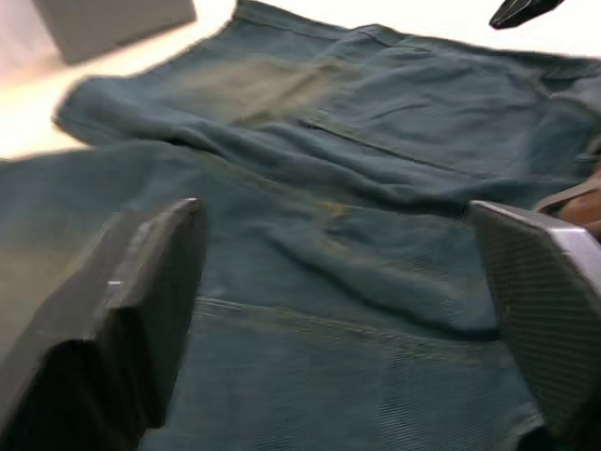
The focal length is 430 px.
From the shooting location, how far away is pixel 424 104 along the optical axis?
36.6cm

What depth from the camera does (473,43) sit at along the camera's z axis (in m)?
0.459

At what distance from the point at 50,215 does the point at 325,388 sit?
0.914 feet

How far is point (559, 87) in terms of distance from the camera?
34.0 centimetres

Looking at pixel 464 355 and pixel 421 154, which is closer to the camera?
pixel 464 355

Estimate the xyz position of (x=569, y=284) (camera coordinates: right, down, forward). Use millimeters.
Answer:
(42, 9, 66)

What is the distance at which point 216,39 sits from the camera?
0.571 meters

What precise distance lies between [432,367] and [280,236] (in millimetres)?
123

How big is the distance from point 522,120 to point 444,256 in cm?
15.5

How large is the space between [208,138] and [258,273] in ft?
0.560

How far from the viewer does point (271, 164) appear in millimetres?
334

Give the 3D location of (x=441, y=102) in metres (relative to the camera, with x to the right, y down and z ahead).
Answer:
(0.122, -0.106, 0.361)

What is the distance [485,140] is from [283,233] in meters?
0.162

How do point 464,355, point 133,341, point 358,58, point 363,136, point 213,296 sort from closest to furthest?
point 133,341 < point 464,355 < point 213,296 < point 363,136 < point 358,58

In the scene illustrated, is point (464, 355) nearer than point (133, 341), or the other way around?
point (133, 341)

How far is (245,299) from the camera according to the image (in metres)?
0.241

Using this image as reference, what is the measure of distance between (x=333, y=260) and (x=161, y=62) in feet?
1.416

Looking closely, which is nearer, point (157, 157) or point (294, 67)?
point (157, 157)

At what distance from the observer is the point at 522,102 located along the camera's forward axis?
1.082ft

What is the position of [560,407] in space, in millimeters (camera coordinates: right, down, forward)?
(42, 30, 69)

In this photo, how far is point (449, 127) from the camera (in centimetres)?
32.8

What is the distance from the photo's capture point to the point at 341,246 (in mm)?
255

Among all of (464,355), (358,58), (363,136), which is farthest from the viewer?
(358,58)
